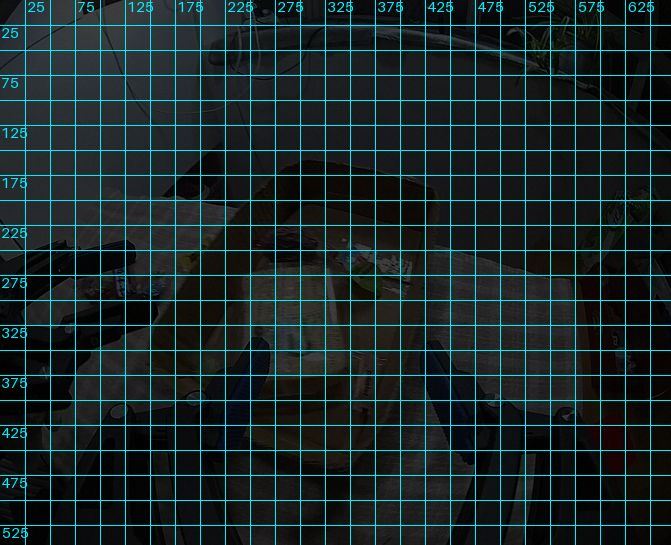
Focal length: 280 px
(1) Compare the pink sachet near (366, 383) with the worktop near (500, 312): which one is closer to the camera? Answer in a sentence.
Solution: Between the pink sachet near (366, 383) and the worktop near (500, 312), the one that comes first in depth is the pink sachet.
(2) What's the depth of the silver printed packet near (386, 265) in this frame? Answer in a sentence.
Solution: By my estimate, the silver printed packet near (386, 265) is 27.1 cm from the camera.
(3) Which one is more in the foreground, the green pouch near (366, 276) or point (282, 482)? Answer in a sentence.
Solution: In the depth comparison of the green pouch near (366, 276) and point (282, 482), the closer one is point (282, 482).
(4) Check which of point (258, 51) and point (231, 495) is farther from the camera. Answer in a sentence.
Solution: Between point (258, 51) and point (231, 495), the more distant from the lens is point (258, 51).
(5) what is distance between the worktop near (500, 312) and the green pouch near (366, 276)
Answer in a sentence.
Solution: The green pouch near (366, 276) lies at a distance from the worktop near (500, 312) of about 14.0 cm.
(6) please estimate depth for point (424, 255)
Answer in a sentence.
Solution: Point (424, 255) lies at roughly 23.6 cm from the camera.
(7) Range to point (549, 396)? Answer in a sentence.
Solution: The depth at point (549, 396) is 18.2 cm.
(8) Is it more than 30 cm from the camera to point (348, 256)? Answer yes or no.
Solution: no
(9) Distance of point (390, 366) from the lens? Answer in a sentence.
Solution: The range from the camera to point (390, 366) is 19.2 cm.
